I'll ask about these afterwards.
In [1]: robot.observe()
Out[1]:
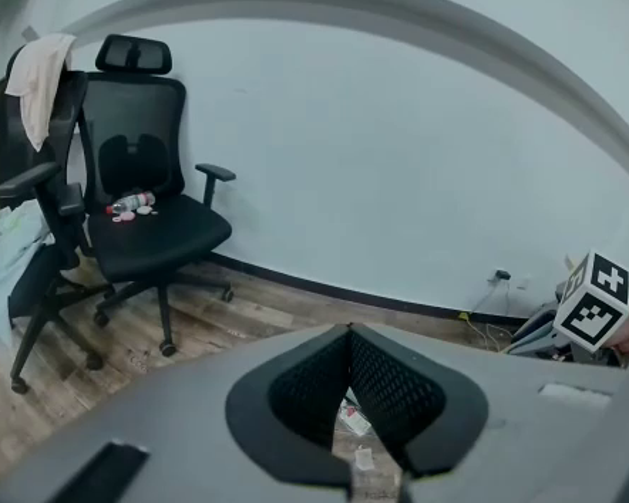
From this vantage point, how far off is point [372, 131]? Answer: 77.6 cm.
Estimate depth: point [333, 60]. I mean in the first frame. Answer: 65.7 cm.
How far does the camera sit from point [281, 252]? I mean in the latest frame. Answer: 119.9 cm.
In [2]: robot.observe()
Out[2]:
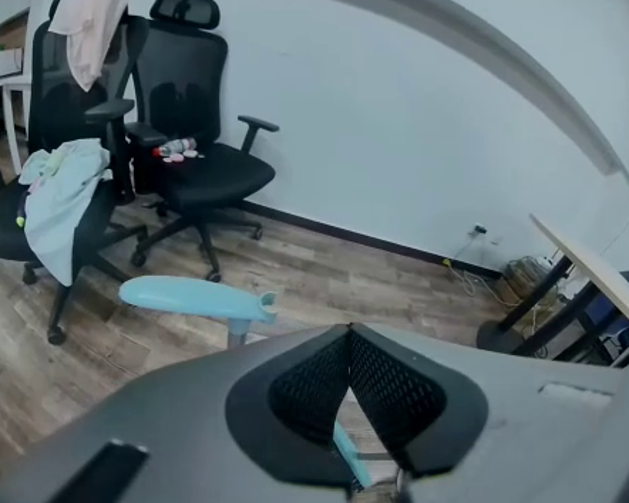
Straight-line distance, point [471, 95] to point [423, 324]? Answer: 130.5 cm.
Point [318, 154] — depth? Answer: 114.2 cm.
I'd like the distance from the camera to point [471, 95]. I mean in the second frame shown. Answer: 76.6 cm.
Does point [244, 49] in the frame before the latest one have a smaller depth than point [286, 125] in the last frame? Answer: Yes.
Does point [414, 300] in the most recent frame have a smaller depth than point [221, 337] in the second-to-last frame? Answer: No.
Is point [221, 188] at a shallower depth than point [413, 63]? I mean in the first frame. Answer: No.
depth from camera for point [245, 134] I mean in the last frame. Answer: 112.3 cm.
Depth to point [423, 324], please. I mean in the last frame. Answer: 107.8 cm.
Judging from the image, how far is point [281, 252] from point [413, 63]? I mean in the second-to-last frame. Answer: 111.5 cm.
